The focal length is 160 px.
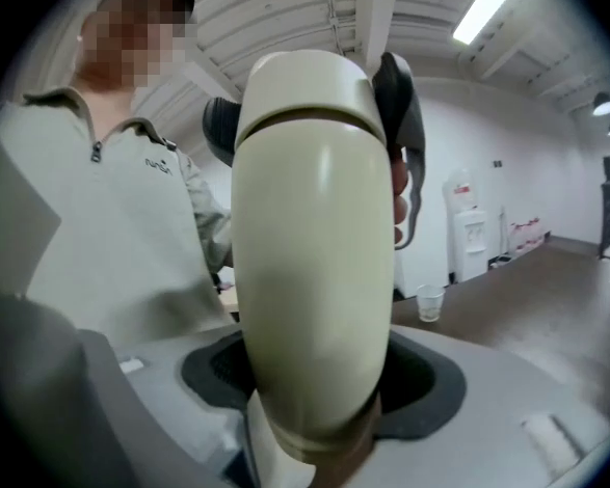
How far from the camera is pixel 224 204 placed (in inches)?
73.86

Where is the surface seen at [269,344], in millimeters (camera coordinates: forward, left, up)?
(52, 14, -37)

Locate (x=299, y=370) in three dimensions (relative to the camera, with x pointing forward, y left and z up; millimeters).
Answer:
(49, 3, -47)

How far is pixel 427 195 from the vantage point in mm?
1199

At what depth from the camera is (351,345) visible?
47 millimetres

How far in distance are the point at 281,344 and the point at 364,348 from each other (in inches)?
1.20

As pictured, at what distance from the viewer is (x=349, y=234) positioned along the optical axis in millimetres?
48

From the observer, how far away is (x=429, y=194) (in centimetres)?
119.3

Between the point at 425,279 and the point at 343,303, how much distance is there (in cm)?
180.6

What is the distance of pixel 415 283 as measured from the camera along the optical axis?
4.443 ft

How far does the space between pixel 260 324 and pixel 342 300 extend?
0.102ft

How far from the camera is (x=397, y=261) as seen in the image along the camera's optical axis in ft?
4.718

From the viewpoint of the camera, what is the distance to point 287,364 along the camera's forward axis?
50 millimetres

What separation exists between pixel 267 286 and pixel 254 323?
0.060 feet

